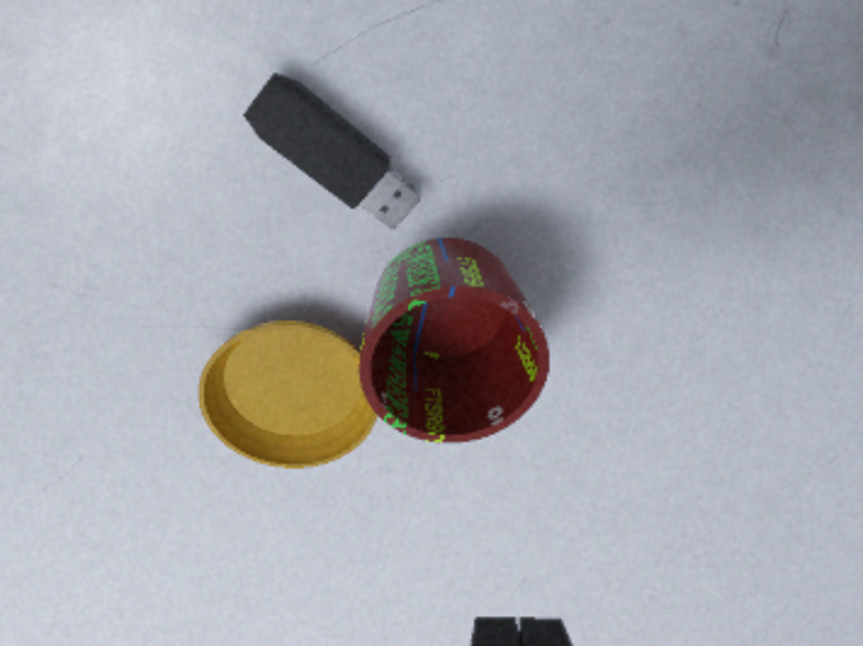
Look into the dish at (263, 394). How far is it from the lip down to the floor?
0.9 centimetres
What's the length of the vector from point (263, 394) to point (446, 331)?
6.0 centimetres
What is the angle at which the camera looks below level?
59°
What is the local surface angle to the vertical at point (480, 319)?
90°
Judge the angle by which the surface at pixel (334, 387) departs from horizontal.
0°
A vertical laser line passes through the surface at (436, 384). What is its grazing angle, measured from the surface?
6°
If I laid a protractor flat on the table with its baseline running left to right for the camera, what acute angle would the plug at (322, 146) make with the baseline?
42°
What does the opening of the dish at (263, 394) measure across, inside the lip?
5.0 centimetres
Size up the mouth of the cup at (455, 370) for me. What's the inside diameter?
4.3 centimetres
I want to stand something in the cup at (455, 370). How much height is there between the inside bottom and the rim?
3.2 centimetres
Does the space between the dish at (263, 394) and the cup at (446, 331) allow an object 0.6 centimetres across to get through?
Nope
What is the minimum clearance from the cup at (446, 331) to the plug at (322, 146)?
0.8 centimetres
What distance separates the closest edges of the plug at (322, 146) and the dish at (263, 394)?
3.4 centimetres
